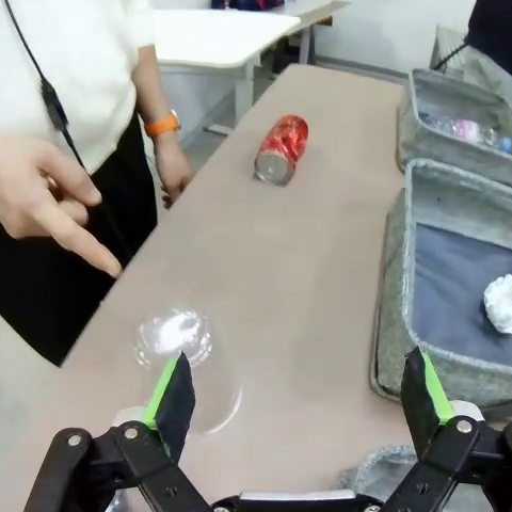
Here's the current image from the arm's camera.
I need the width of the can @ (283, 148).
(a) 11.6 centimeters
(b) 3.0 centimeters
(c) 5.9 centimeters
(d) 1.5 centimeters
(c)
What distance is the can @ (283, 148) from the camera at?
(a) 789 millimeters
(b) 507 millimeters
(b)
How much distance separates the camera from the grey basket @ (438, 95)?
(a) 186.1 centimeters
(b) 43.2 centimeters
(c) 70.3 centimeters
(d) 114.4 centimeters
(c)
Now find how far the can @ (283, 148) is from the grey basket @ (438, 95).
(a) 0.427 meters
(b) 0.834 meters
(a)
